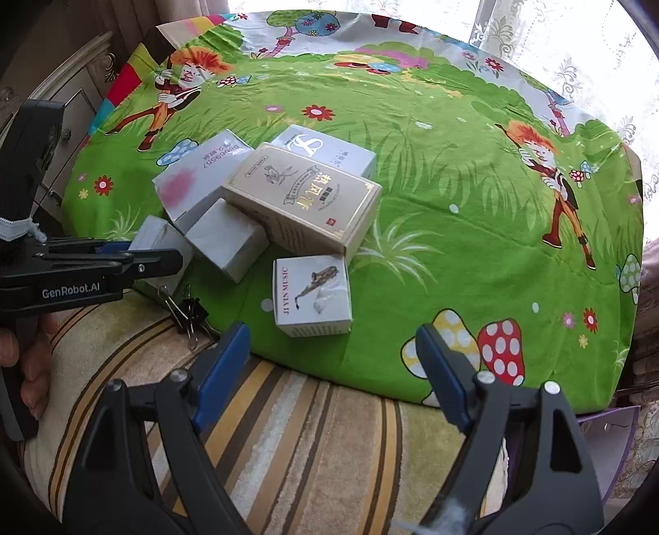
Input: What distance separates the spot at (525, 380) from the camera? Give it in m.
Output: 0.145 meters
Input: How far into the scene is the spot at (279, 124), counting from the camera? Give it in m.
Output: 0.255 meters
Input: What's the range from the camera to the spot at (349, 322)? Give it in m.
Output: 0.135 meters
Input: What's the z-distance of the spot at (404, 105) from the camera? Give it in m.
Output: 0.281 meters
